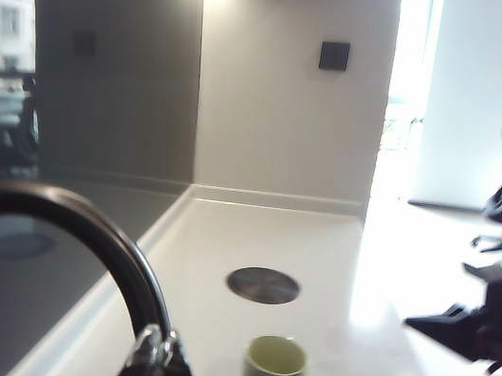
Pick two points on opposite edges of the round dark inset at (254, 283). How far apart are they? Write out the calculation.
True span ≈ 16.2 cm
Opposite edges: (227, 277), (298, 293)
Span in the image = √((298 - 227)² + (293 - 277)²) = 73 px
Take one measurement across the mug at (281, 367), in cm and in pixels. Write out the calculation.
True span ≈ 8.2 cm
Opposite edges: (244, 367), (304, 367)
Span in the image = 304 - 244 = 60 px
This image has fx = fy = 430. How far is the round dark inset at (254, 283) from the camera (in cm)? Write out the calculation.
Distance from the camera = focal length × true span / span in the image = 430 × 16.2 / 73 = 95.4 cm
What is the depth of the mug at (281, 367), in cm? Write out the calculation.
Distance from the camera = focal length × true span / span in the image = 430 × 8.2 / 60 = 58.8 cm
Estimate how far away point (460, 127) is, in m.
3.693
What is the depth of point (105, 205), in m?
0.830
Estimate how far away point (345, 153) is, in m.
1.441
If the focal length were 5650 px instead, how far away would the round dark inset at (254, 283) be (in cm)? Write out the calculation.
Distance from the camera = focal length × true span / span in the image = 5650 × 16.2 / 73 = 1253.8 cm
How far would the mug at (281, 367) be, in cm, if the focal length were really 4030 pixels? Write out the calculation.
Distance from the camera = focal length × true span / span in the image = 4030 × 8.2 / 60 = 550.8 cm
